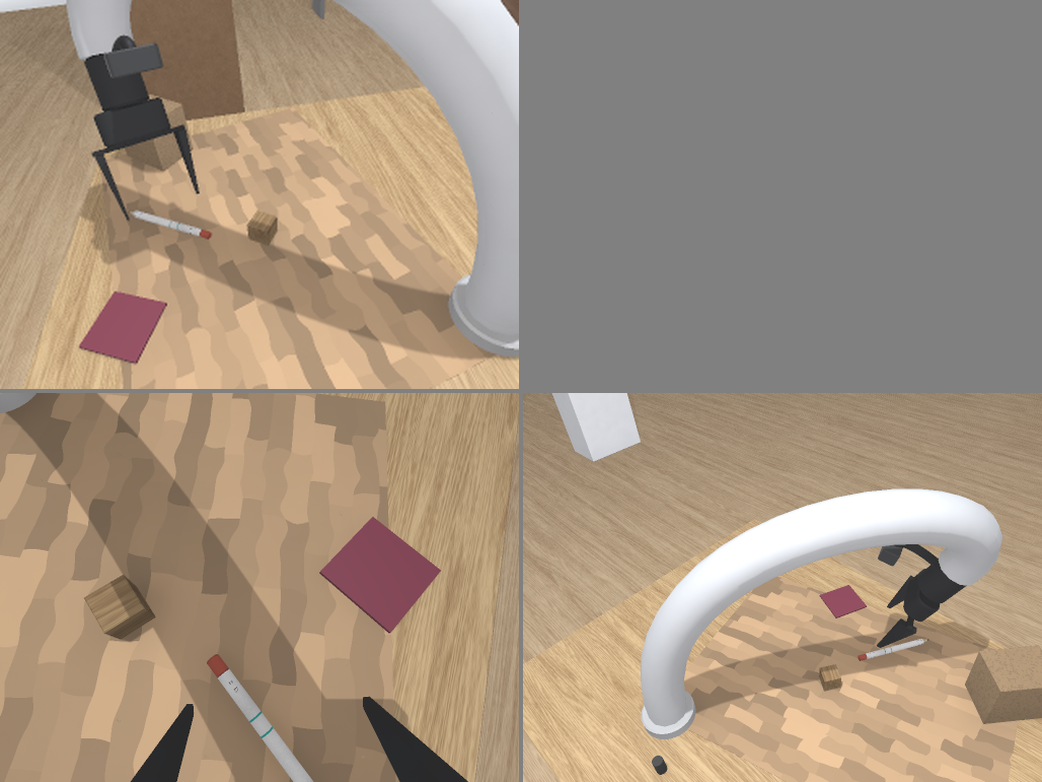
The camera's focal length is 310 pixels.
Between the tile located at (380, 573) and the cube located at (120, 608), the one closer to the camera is the cube.
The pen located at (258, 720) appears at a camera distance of 8 inches.
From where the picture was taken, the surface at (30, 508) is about 11 inches away.
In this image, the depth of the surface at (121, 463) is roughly 11 inches.
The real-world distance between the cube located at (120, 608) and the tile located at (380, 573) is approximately 8 inches.
